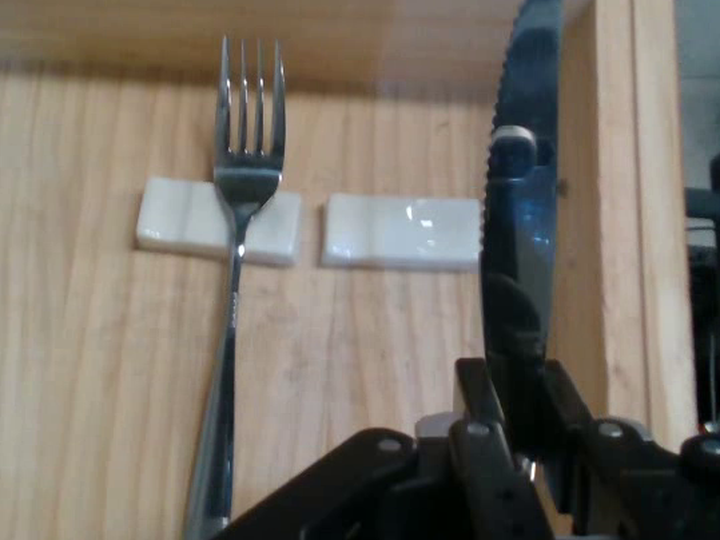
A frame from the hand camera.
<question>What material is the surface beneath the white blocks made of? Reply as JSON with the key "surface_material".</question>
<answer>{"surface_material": "wood"}</answer>
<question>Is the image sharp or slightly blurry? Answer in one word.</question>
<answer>Blurry</answer>
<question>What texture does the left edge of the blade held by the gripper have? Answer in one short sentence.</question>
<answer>It has a serrated edge with small teeth.</answer>
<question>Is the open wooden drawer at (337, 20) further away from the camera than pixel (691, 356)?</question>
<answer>yes</answer>
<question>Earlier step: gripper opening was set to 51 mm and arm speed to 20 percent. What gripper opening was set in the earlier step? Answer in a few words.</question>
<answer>51 mm</answer>
